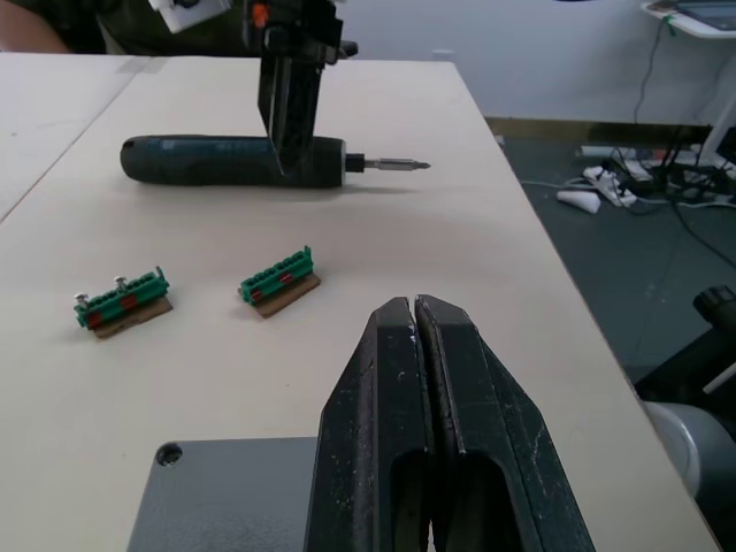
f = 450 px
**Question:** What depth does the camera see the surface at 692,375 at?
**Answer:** 20.3 in

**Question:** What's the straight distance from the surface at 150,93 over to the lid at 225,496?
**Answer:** 20.6 in

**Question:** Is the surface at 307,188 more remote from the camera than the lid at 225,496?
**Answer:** yes

